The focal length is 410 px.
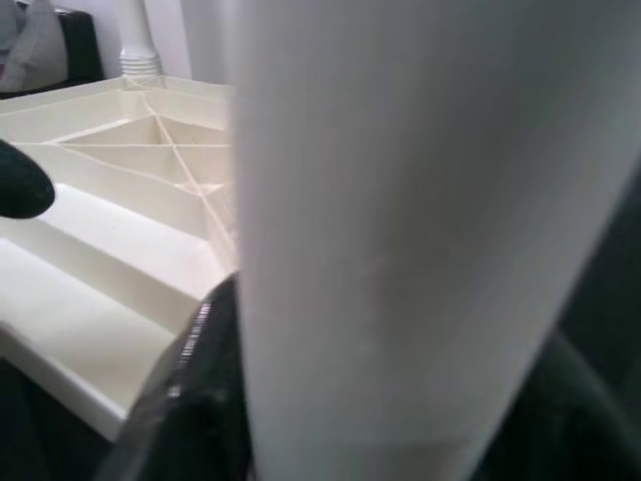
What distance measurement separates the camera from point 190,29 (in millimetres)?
870

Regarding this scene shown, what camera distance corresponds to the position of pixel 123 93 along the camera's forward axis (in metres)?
0.463

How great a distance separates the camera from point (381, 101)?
0.045 meters

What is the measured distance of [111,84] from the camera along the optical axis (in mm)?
467

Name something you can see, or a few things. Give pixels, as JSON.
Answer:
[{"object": "leg", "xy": [421, 229]}]

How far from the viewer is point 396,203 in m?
0.049

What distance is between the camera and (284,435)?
0.059 meters

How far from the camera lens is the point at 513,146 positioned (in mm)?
45

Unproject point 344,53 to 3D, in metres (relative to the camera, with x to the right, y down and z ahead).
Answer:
(0.003, -0.020, 0.044)

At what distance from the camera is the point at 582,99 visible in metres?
0.044

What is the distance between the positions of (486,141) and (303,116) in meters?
0.021

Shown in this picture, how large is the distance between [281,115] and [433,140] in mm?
19

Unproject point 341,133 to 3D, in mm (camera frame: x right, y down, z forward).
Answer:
(2, -12, 48)

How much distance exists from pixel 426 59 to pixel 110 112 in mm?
495
